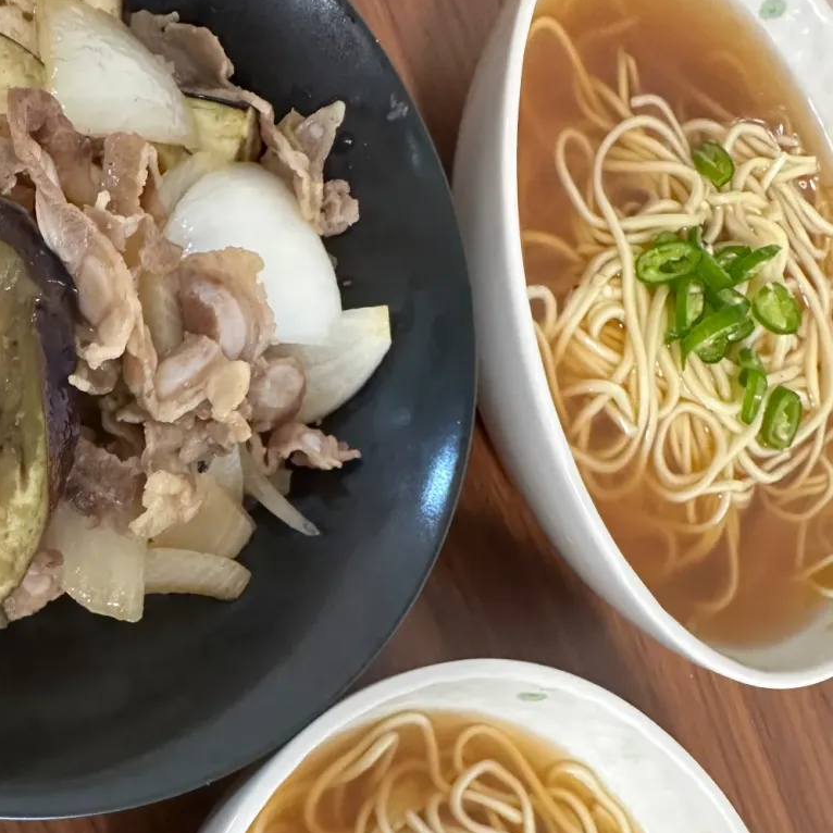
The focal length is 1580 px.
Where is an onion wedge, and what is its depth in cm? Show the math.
Position in the image: (108, 74)
Endpoints: (36, 9), (195, 146)
Size in pixels = sqrt((195 - 36)**2 + (146 - 9)**2) = 210 px
Actual size ~ 4.3 cm
Depth = focal length * actual size / size in pixels = 1580 * 4.3 / 210 = 32.4 cm
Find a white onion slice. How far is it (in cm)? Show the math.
Position in the image: (266, 237)
Endpoints: (168, 173), (335, 324)
Size in pixels = sqrt((335 - 168)**2 + (324 - 173)**2) = 225 px
Actual size ~ 4.9 cm
Depth = focal length * actual size / size in pixels = 1580 * 4.9 / 225 = 34.4 cm
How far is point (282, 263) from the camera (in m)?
0.341
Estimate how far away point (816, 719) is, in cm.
45.3
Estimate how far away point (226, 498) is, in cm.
34.4
